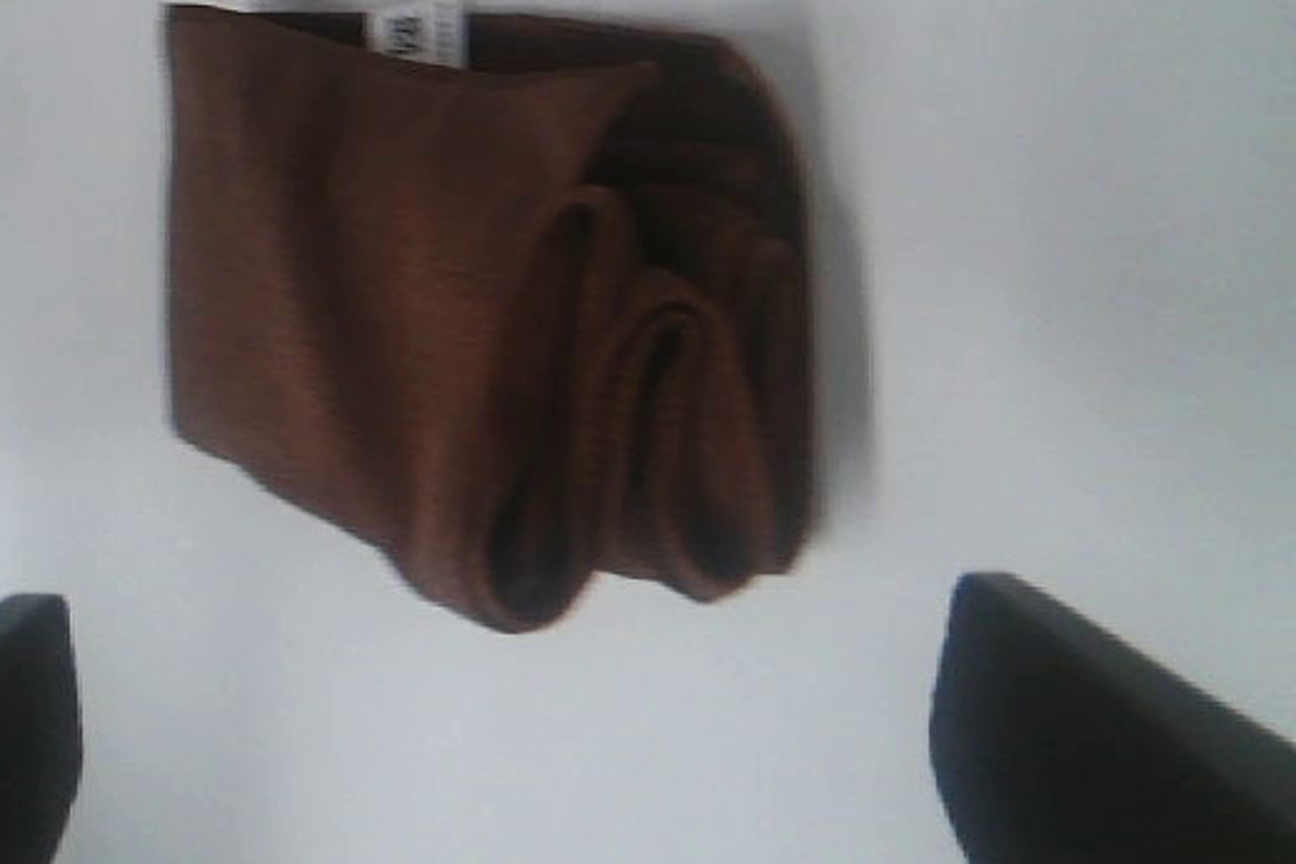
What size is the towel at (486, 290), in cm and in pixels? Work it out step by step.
Real size ~ 13.8 cm
Opposite edges: (486, 16), (486, 625)
Size in the image = 625 - 16 = 609 px
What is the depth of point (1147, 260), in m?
0.218
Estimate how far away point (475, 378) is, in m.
0.243
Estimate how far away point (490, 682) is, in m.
0.324
